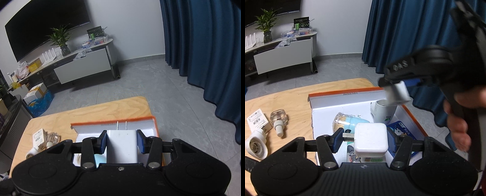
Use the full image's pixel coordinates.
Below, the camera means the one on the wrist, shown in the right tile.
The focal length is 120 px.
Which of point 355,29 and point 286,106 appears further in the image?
point 355,29

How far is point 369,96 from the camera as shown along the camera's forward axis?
33.5 centimetres

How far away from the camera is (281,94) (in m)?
0.317

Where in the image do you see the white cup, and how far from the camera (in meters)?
(383, 111), 0.248 meters

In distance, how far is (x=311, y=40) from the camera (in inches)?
34.30

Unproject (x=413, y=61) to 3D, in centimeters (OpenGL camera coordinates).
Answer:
(4.6, 3.5, -10.2)

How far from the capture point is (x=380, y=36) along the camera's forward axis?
1.257 metres

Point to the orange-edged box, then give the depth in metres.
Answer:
[340,99], 0.304 metres

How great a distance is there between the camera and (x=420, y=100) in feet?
3.059

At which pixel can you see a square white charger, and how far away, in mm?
(370, 140), 125 mm

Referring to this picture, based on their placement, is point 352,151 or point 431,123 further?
point 431,123

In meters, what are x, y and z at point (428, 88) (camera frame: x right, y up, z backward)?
(0.510, 0.086, -0.849)

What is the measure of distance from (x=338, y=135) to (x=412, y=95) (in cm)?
105.6

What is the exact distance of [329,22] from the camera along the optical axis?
119.9cm

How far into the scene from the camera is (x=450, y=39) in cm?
57.5

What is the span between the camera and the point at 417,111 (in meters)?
0.942

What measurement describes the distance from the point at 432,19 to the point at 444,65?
941 mm

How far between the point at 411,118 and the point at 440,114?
2.521 ft

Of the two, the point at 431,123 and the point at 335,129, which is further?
the point at 431,123

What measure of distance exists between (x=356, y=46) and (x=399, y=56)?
2.569ft
